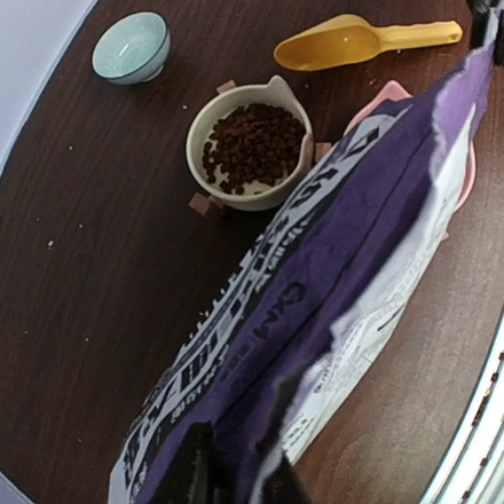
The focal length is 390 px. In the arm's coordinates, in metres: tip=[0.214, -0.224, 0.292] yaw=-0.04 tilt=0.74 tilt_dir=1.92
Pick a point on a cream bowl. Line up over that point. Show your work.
Cream bowl: at (206, 127)
Where the gripper would land: (323, 365)
Gap right in the picture ≈ -0.107 m
Gap up in the picture ≈ 0.244 m
Picture right, in the arm's axes = (cos(yaw), sin(yaw)) = (cos(-0.04), sin(-0.04)) = (0.999, -0.040)
Picture up, in the arm's axes = (-sin(yaw), cos(yaw)) = (0.040, 0.999)
Move = gap right × picture right + gap up × picture up = -0.107 × (0.999, -0.040) + 0.244 × (0.040, 0.999) = (-0.097, 0.248) m
Target = tip + move = (0.214, -0.224) + (-0.097, 0.248) = (0.117, 0.024) m
Distance to move = √((-0.097)² + 0.248²) = 0.266 m
Lined up already (within 0.02 m)? 0.266 ≥ 0.02, so no
